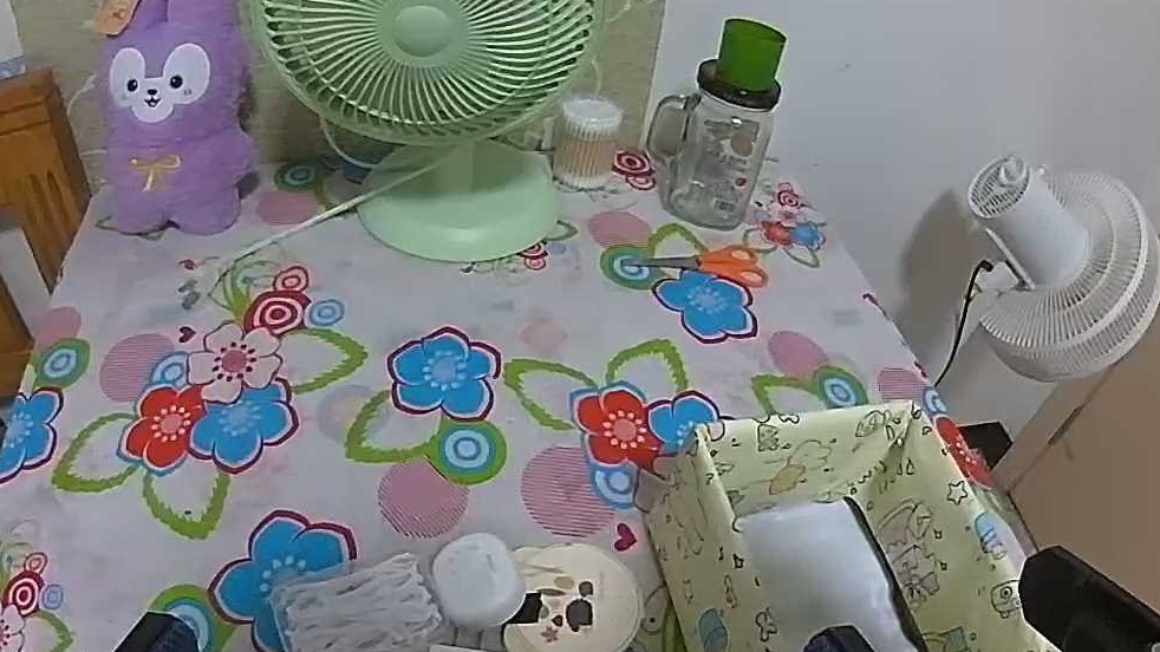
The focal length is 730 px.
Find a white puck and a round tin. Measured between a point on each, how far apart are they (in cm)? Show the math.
White puck: pixel (476, 581), depth: about 37.2 cm
Round tin: pixel (573, 607), depth: about 38.0 cm
Difference across the image: about 5.5 cm
Depth difference = 38.0 - 37.2 = 0.8 cm
Distance = sqrt(difference across the image^2 + depth difference^2) = sqrt(5.5^2 + 0.8^2) = 5.6 cm
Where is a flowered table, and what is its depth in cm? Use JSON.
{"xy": [370, 404], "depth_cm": 47.2}
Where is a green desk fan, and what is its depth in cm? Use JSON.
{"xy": [429, 50], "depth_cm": 38.9}
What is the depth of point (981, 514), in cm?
32.6
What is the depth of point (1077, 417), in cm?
111.5
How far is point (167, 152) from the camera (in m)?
0.515
